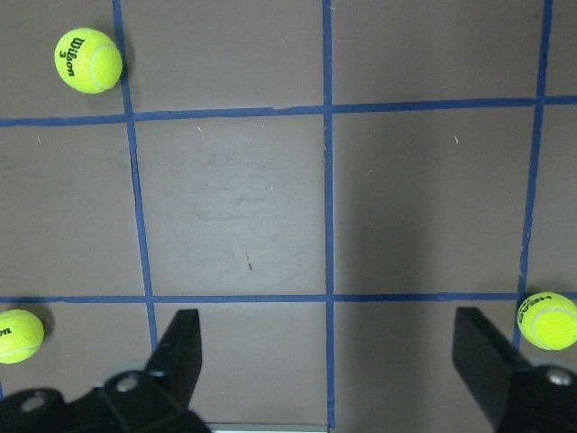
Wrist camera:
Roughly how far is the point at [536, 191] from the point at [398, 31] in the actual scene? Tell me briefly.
That's roughly 24.9 cm.
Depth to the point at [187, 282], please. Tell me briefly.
Maybe 55.6 cm.
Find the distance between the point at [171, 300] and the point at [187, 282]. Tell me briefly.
3.5 cm or so.
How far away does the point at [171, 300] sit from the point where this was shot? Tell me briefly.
Estimated at 56.3 cm.
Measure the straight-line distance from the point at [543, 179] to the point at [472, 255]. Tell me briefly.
I get 12.0 cm.
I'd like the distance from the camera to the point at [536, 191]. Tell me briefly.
Roughly 50.2 cm.
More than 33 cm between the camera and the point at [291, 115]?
yes
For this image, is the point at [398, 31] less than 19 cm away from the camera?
no
